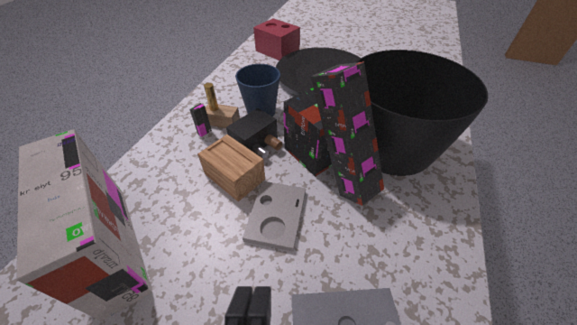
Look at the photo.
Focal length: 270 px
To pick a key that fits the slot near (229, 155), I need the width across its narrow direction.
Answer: 3 cm
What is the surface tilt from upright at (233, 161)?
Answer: 89 deg
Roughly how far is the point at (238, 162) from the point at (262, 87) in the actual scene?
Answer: 15 cm
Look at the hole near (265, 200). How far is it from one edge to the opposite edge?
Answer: 2 cm
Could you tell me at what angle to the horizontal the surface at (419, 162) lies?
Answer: 78 deg
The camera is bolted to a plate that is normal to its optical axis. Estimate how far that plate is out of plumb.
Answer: 48 deg
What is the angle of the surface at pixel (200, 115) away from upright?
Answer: 0 deg
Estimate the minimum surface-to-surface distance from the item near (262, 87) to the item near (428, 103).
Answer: 13 cm
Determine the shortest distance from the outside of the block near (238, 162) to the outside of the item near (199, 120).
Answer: 8 cm
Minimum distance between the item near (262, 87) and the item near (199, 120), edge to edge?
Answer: 7 cm
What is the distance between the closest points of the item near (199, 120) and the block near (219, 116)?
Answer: 1 cm
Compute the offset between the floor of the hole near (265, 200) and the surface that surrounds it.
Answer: 1 cm
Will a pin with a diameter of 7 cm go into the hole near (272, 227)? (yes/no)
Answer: No
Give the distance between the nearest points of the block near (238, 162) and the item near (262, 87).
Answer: 9 cm
